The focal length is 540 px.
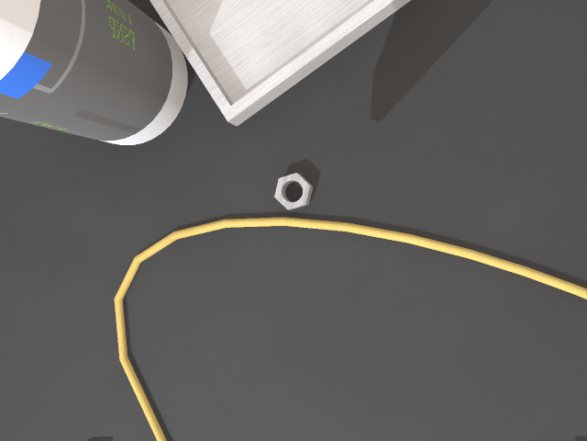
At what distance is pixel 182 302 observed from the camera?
22.5cm

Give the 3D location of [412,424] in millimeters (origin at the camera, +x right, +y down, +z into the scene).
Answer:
(46, 78, 207)

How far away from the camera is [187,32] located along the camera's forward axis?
220 mm

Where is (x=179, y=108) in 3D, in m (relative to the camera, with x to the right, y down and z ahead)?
(-0.047, -0.046, 0.223)

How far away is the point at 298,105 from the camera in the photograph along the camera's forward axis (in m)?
0.214

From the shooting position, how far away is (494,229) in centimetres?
20.0

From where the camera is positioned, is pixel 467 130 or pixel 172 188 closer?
pixel 467 130

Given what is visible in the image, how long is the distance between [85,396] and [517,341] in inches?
7.09

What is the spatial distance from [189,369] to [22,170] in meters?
0.116

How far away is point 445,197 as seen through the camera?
0.667 feet

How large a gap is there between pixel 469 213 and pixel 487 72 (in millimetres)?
53

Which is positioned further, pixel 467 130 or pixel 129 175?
pixel 129 175

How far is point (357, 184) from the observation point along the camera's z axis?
0.210m

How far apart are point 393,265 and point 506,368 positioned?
0.056 m

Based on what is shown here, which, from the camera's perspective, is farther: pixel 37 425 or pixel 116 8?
pixel 37 425

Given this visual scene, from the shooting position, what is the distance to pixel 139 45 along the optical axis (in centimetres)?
18.3

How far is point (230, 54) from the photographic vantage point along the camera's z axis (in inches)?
8.53

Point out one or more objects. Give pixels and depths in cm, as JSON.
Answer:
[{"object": "nut", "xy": [283, 186], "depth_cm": 21.0}]
